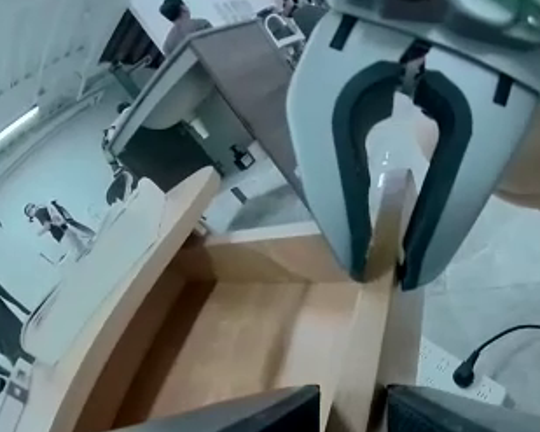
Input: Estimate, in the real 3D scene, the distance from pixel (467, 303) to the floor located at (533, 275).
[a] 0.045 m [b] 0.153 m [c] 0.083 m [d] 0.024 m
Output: [b]
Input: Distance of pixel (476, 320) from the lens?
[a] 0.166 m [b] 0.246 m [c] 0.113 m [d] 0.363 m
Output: [d]
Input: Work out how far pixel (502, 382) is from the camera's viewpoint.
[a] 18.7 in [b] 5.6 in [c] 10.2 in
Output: [c]
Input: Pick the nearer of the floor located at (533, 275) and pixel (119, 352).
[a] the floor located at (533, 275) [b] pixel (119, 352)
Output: [b]
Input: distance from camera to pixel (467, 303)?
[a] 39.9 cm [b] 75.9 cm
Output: [a]
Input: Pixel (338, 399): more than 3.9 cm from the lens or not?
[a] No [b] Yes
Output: [b]
